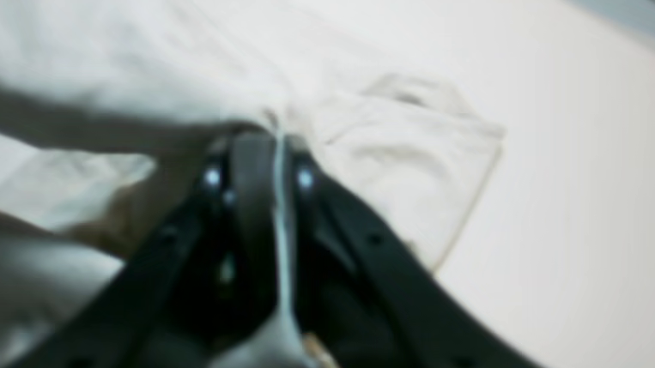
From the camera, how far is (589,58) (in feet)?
1.303

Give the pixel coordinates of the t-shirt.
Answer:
(70,91)

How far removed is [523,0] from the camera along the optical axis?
0.405 meters

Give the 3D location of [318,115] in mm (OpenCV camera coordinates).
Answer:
(-7, -42, 294)

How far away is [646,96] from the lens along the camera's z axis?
397 millimetres

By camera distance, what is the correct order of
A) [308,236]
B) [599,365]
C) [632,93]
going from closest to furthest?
[308,236] → [599,365] → [632,93]

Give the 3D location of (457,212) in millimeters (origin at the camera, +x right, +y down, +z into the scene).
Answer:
(78, 18, 299)

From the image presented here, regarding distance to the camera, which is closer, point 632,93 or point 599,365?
point 599,365

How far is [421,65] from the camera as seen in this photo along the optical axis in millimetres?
342

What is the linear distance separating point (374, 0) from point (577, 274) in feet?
0.756

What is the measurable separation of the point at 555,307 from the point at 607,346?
36 mm

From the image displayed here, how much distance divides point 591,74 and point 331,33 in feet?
0.688

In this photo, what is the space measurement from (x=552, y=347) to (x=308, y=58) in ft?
0.746

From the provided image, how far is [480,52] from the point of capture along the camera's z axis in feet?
1.199

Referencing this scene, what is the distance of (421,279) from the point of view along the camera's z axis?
0.074 m

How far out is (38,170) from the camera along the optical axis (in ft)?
0.715

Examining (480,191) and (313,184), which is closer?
(313,184)

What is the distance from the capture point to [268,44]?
30.9 centimetres
